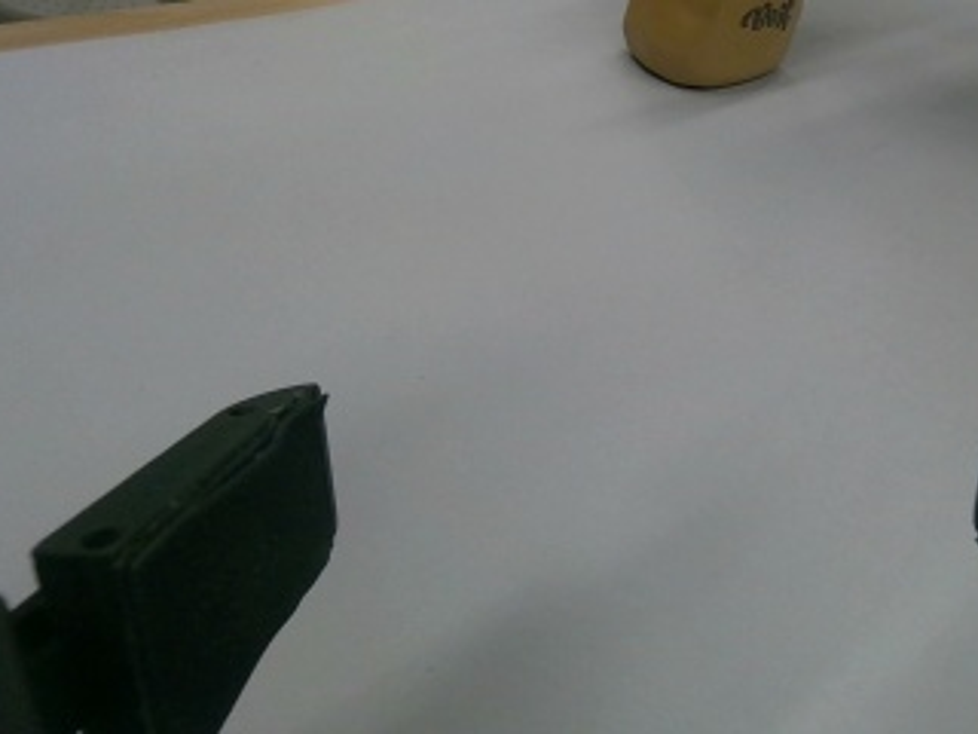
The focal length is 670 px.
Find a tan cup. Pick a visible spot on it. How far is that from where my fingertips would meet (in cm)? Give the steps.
Where the fingertips would meet: at (640, 411), depth ≈ 11.4 cm
Tan cup: at (704, 41), depth ≈ 29.8 cm
Ahead = object depth - fingertip depth = 29.8 - 11.4 = 18.4 cm
Right of the fingertips ≈ 4.5 cm
Down from the fingertips ≈ -15.5 cm
Total distance = sqrt(ahead^2 + right^2 + down^2) = sqrt(18.4^2 + 4.5^2 + (-15.5)^2) = 24.5 cm
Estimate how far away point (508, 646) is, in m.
0.13
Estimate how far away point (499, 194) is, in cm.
24.4
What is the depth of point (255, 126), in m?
0.26
